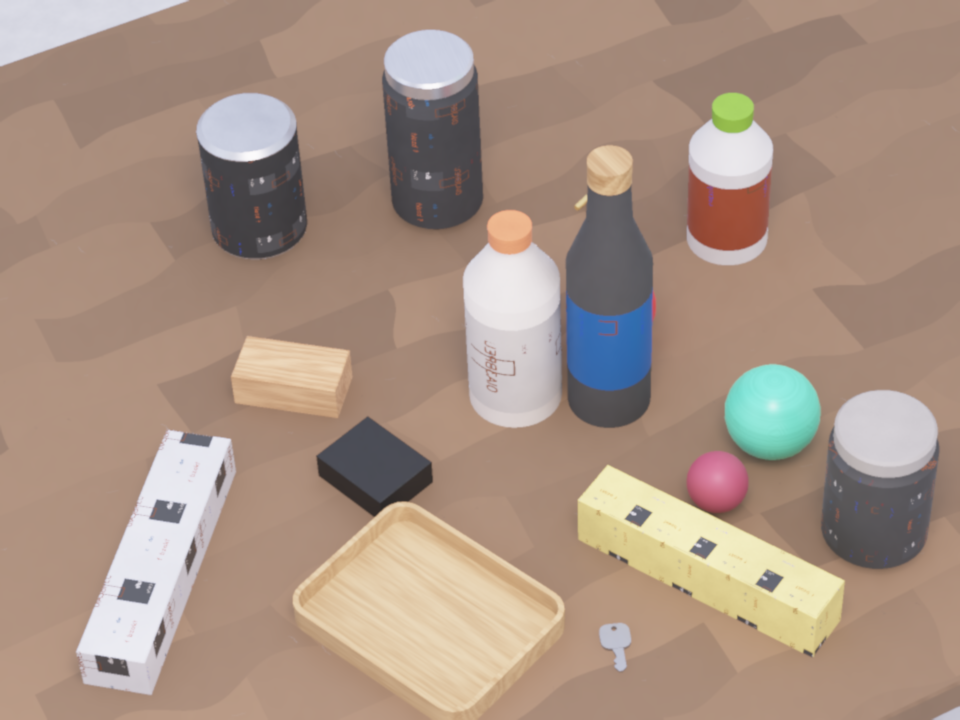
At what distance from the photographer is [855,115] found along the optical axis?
6.930 feet

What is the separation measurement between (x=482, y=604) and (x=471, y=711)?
0.096 m

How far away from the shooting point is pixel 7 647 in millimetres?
1779

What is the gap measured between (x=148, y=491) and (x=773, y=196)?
1.818 ft

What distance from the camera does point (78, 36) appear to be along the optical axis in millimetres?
3645

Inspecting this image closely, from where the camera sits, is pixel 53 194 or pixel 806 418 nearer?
pixel 806 418

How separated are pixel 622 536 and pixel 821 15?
1.982ft

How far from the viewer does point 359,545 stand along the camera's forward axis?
5.949 ft

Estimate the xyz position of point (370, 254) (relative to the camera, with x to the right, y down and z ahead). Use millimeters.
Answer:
(-84, -80, 2023)

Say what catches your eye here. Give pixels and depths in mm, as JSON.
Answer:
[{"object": "box", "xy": [157, 563], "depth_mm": 1777}, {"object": "key", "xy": [616, 642], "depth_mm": 1760}]

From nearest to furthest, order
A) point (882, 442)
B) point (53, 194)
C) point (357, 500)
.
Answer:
1. point (882, 442)
2. point (357, 500)
3. point (53, 194)

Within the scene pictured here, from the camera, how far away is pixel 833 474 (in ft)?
5.756

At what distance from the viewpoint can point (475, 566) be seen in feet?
5.933

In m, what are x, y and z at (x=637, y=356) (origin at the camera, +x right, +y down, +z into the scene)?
(0.110, -0.002, 1.849)

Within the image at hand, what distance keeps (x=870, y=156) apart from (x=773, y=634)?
48.1cm

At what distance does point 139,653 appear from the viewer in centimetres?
172.6

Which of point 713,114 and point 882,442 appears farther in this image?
point 713,114

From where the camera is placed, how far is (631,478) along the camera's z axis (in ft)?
5.918
